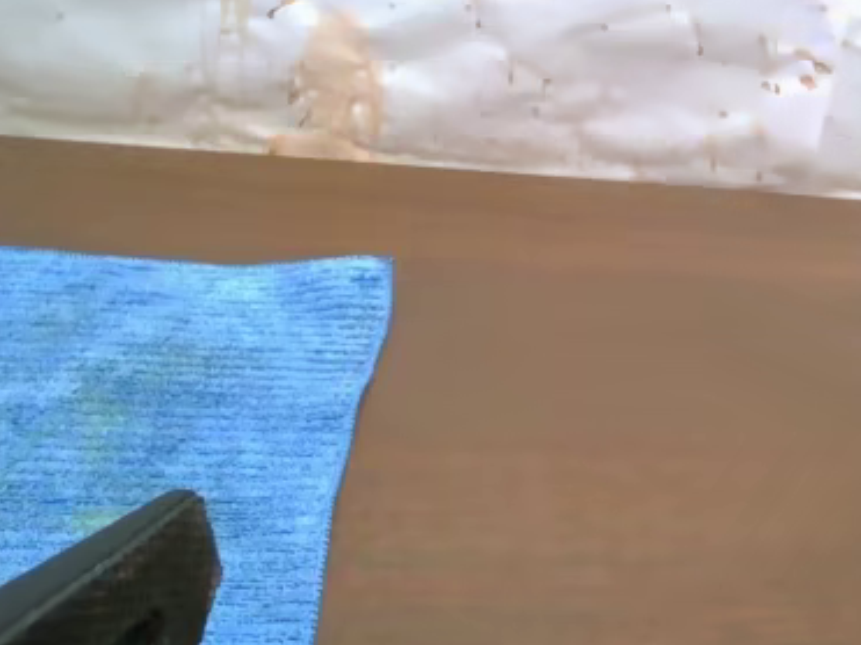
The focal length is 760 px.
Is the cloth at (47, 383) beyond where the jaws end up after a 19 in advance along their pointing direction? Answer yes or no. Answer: No.
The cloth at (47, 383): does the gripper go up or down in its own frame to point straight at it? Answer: Down.
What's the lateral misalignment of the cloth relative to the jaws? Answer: Left by 10 in.
